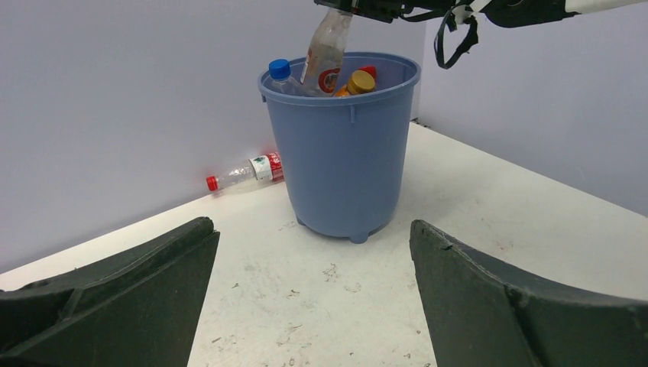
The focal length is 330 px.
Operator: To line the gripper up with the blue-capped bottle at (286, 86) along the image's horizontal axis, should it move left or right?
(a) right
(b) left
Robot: (b)
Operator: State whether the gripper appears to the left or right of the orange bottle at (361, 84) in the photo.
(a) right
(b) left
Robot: (b)
